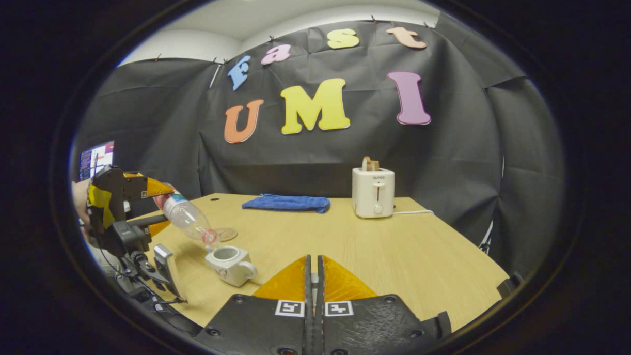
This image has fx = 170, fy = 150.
Is the point at (421, 130) at a shallower depth than the point at (253, 186)? Yes or no?

yes

How far is the point at (293, 107) from me, looking through this camera, in millimeters? Roughly is fine.

786

Tell me the distance from the camera to the point at (179, 180). Answer in millimeters. Roughly is fine.

859

Would you say the point at (280, 209) is behind the point at (281, 110), depth-wise, from the camera's view? Yes or no?

no

Please compute the straight-line distance between the point at (354, 206) and the point at (281, 110). Answer in millimeters. Roughly is fine.

666

Give me the direct distance from the point at (293, 107) to the point at (179, 180). Answer in millimeters. Roughly is fine.

939

What's the depth to the point at (354, 206), in millimeters? Roughly is fine.

565

Estimate the real-world distance between the point at (253, 186) and the point at (280, 209). Answer in millimeters. Roughly is fine.

339

